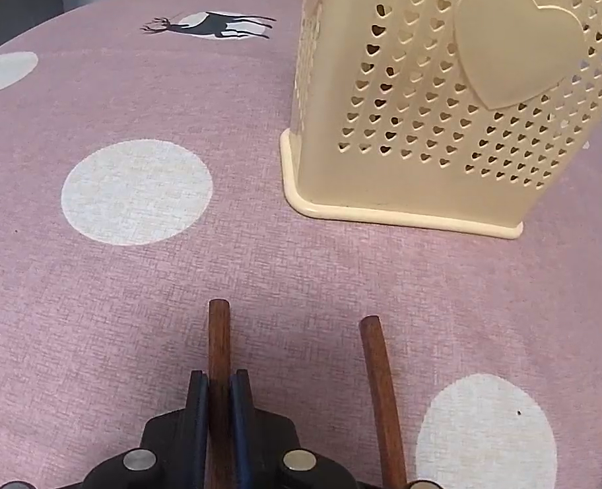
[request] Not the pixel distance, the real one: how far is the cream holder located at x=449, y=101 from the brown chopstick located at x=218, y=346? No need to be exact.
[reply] Roughly 121 mm.
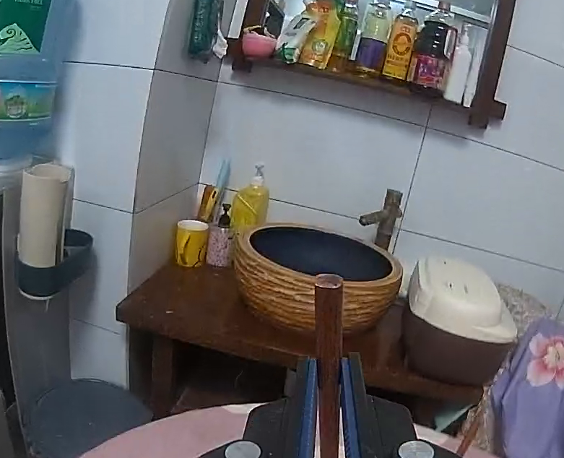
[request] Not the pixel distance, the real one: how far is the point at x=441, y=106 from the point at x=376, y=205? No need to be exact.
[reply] Roughly 333 mm.
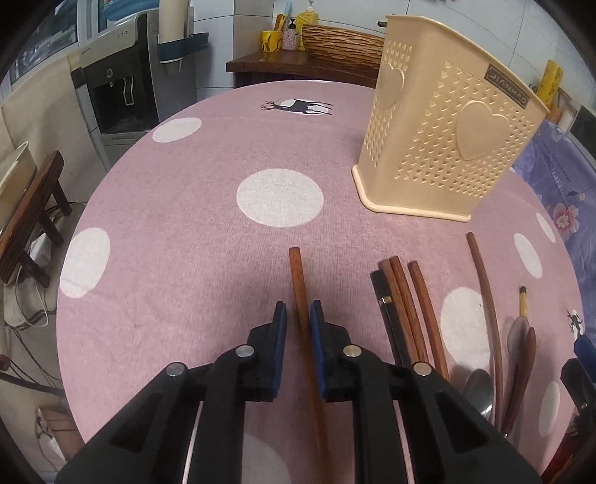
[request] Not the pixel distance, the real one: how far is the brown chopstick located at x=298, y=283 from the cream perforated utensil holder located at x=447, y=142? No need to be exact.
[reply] Roughly 142 mm.
